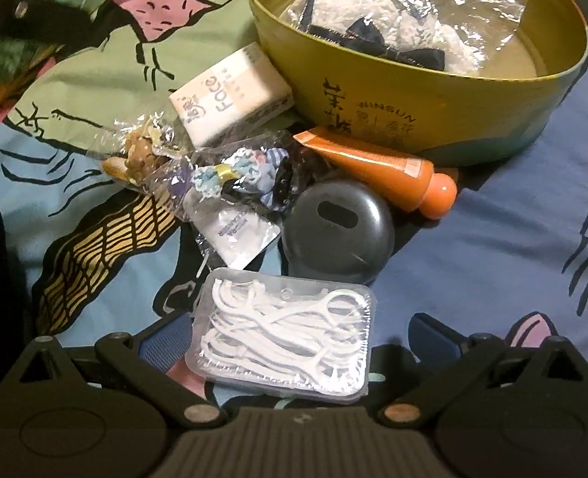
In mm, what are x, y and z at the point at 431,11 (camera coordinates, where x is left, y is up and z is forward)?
(-117, 195, 230)

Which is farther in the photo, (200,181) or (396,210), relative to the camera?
(396,210)

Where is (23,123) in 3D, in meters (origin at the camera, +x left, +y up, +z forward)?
(0.278, 0.116, 0.255)

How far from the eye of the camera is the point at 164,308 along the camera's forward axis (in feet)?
0.642

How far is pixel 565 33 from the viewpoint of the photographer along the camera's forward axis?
18.2 centimetres

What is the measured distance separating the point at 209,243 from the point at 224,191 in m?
0.036

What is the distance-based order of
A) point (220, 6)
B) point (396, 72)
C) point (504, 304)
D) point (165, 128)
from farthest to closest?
point (220, 6) > point (165, 128) > point (504, 304) > point (396, 72)

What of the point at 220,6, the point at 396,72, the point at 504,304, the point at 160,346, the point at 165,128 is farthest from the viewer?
the point at 220,6

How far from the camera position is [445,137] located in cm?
18.8

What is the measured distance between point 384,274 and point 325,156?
76mm

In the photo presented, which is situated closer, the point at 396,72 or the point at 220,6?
the point at 396,72

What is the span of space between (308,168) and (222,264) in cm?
8.0

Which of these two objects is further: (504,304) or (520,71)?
(520,71)

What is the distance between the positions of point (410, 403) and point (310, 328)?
108 mm

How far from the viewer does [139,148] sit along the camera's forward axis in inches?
8.64

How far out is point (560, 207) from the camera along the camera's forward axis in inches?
7.34

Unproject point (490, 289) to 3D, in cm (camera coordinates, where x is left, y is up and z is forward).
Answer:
(-11.6, -3.1, 17.9)

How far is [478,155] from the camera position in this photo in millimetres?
202

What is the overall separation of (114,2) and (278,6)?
0.230 metres

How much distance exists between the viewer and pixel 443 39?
0.226 metres

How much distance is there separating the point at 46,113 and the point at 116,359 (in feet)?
1.065

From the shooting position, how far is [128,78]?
0.256 m

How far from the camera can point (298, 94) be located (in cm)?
21.8
